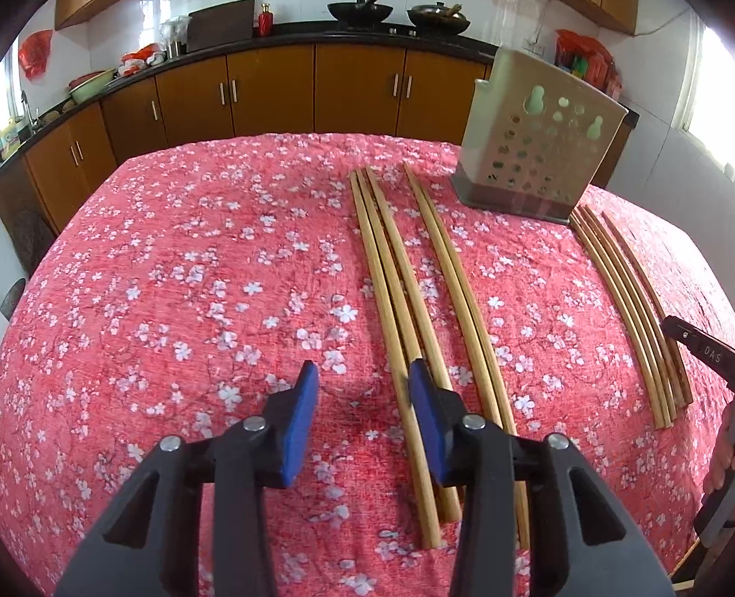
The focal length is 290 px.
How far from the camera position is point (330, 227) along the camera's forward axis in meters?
0.20

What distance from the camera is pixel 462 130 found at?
1191mm

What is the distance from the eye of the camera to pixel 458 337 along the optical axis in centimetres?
15.1

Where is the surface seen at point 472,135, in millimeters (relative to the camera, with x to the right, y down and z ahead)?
(89, -138, 207)

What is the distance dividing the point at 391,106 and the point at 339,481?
1362 millimetres

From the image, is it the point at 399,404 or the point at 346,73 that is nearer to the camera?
the point at 399,404

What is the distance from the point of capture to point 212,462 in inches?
2.46

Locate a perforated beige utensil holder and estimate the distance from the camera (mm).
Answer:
(535, 146), 180 mm

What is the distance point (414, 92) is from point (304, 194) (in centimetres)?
118.8

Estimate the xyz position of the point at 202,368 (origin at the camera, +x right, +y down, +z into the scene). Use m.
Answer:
(-0.083, 0.035, 0.126)

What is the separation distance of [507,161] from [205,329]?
0.24 meters

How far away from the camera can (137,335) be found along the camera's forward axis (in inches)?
5.11

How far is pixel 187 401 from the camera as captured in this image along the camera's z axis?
0.11m

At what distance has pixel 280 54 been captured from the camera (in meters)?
0.83

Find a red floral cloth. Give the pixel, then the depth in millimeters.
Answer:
[176,283], 156 millimeters

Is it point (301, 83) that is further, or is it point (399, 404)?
point (301, 83)

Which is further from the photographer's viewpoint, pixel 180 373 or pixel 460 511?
pixel 180 373

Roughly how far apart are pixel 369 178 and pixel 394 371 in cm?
17.8

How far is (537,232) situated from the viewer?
225 millimetres
